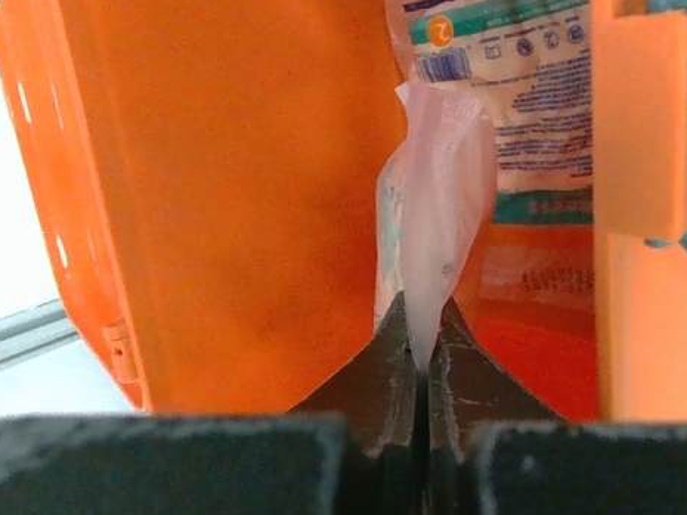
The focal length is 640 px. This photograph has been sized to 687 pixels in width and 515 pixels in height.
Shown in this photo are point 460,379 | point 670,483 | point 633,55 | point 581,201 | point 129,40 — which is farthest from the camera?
point 581,201

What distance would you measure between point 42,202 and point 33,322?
11.13 inches

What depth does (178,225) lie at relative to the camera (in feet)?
0.674

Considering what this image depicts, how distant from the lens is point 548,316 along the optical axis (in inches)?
9.23

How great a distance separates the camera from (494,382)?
3.45 inches

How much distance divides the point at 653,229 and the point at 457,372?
3.5cm

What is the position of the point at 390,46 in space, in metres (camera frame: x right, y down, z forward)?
(0.019, -0.085, 0.251)

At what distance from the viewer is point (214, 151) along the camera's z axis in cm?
21.0

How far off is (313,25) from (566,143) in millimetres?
99

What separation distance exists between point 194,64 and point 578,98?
119mm

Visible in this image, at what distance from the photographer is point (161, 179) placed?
0.199m

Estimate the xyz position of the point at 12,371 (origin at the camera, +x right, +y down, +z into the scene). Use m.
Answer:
(-0.263, 0.091, 0.559)

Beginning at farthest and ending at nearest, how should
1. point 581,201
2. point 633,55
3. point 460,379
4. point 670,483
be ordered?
point 581,201, point 460,379, point 633,55, point 670,483

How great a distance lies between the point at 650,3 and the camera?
0.069 m

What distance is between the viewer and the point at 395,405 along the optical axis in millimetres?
82

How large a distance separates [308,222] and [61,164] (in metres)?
0.146

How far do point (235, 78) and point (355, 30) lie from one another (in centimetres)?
5.6

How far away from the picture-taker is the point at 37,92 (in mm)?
306

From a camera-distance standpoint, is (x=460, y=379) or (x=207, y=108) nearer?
(x=460, y=379)

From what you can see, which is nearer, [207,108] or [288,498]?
[288,498]

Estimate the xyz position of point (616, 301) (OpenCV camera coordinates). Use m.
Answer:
(0.037, 0.006, 0.083)

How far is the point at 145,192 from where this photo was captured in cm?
19.7

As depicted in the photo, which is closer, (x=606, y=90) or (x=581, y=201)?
(x=606, y=90)
